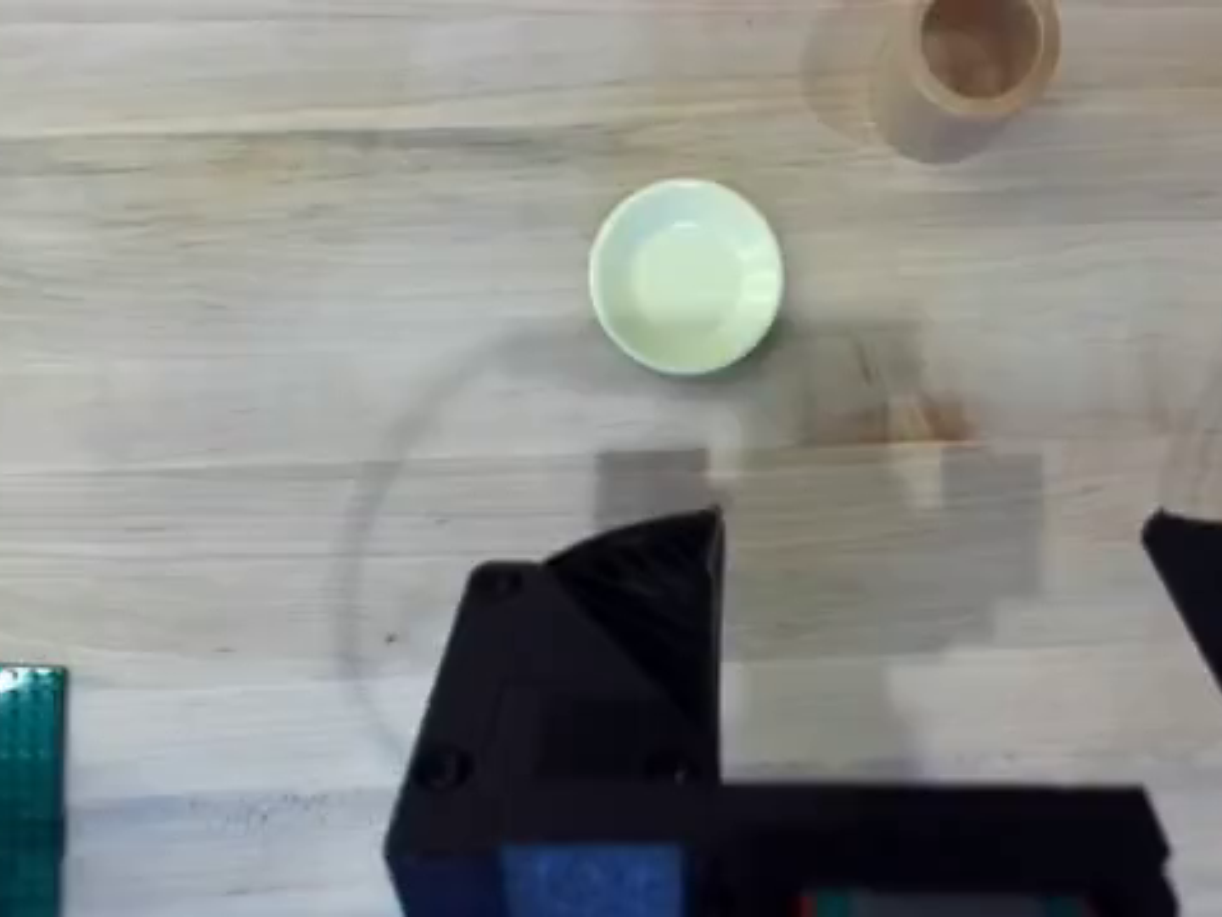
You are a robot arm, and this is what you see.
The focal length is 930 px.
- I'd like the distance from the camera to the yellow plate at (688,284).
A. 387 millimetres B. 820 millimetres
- A
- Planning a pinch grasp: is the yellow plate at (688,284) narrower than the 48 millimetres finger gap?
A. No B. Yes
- A
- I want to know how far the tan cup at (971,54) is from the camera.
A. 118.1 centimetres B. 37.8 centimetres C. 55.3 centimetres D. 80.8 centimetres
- B
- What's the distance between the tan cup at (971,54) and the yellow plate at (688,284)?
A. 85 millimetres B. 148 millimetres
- B
